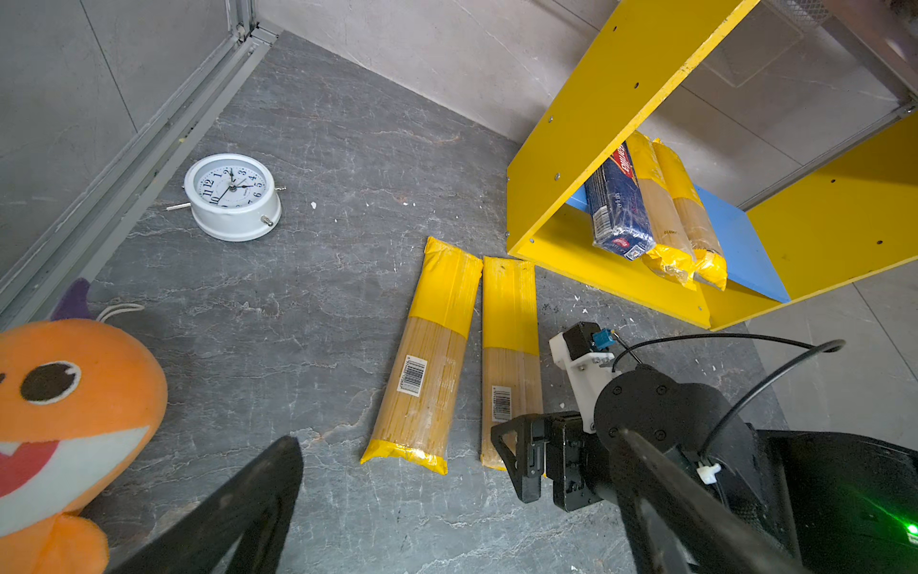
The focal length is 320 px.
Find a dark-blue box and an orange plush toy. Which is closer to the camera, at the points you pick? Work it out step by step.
Dark-blue box: at (623, 234), depth ≈ 37.9 cm
Orange plush toy: at (81, 377), depth ≈ 19.8 cm
Depths: 19.8 < 37.9
Closer: orange plush toy
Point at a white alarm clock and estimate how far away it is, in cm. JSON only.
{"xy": [231, 192], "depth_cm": 35.2}
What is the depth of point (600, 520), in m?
0.393
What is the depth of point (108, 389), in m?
0.205
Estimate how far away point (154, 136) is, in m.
0.436
